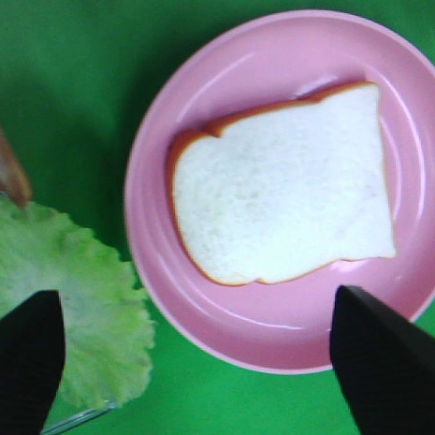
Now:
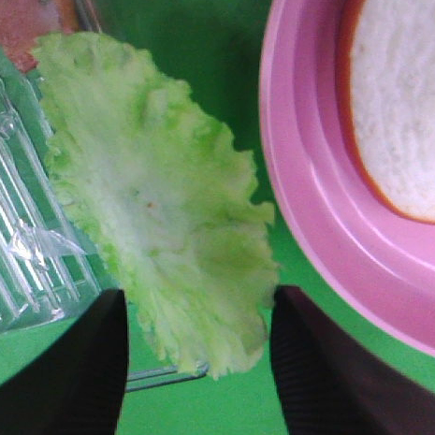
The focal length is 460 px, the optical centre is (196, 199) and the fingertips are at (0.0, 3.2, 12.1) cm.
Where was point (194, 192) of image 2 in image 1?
[98, 287]
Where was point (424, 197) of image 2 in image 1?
[226, 271]
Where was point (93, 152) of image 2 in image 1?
[20, 268]
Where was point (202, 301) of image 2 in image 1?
[107, 356]
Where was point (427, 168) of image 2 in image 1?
[225, 254]
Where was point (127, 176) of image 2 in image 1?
[50, 281]
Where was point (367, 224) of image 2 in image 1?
[199, 291]
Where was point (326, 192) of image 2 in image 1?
[173, 275]
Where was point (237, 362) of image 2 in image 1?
[133, 391]
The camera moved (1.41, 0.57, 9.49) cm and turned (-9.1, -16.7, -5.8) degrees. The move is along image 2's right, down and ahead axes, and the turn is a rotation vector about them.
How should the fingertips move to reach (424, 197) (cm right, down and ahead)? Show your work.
In image 1: (226, 271)
Lens distortion: small
With the camera's turn undone = (226, 271) rotated by (9.1, 16.7, 5.8) degrees = (362, 209)
Disparity in x = 362 − 424 = -62 px
Pixels from centre = 362 − 196 = 166 px
Depth = (focal length × move right − pixels from centre × move ahead) / disparity = (460 × 1.41 − 166 × 9.49) / (-62) = (648.6 − 1575.34) / (-62) = -926.74 / (-62) = 14.9 cm
Right of the camera = (x − centre x) × depth / focal length = (424 − 196) × 14.9 / 460 = 7.4 cm
Down from the camera = (y − centre y) × depth / focal length = (197 − 199) × 14.9 / 460 = -0.1 cm
From the fingertips = (right, down, depth) − fingertips = (7.4, -0.1, 14.9) − (0.0, 3.2, 12.1) = (7.4, -3.3, 2.8) cm
Is that point where the fingertips would close? no
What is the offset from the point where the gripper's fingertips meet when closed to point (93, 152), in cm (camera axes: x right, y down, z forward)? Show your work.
In image 1: (20, 268)
Lens distortion: small
With the camera's turn undone = (20, 268) rotated by (9.1, 16.7, 5.8) degrees = (161, 182)
Disparity in x = 161 − 93 = 68 px
Pixels from centre = 161 − 196 = -35 px
Depth = (focal length × move right − pixels from centre × move ahead) / disparity = (460 × 1.41 − (-35) × 9.49) / 68 = (648.6 − (-332.15)) / 68 = 980.75 / 68 = 14.4 cm
Right of the camera = (x − centre x) × depth / focal length = (93 − 196) × 14.4 / 460 = -3.2 cm
Down from the camera = (y − centre y) × depth / focal length = (152 − 199) × 14.4 / 460 = -1.5 cm
From the fingertips = (right, down, depth) − fingertips = (-3.2, -1.5, 14.4) − (0.0, 3.2, 12.1) = (-3.2, -4.7, 2.3) cm
Is that point where the fingertips would close? no
